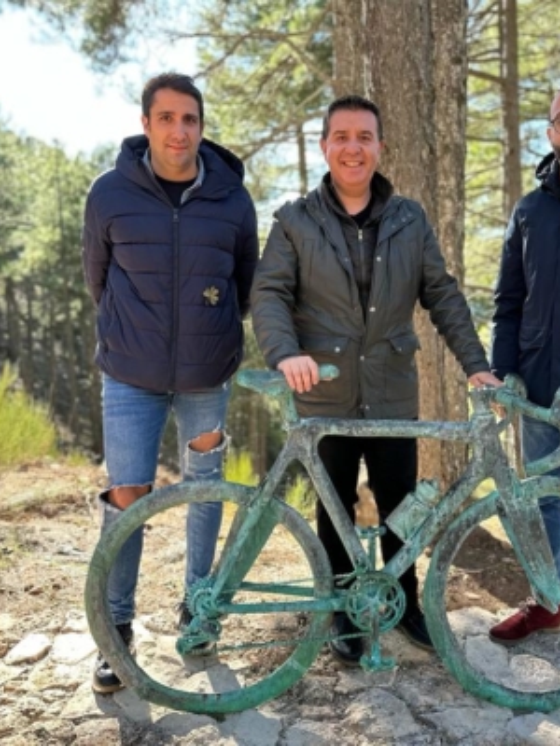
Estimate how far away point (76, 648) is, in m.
2.893
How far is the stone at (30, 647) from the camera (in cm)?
286.9
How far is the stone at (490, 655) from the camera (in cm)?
281.4
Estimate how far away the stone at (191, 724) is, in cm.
238.3
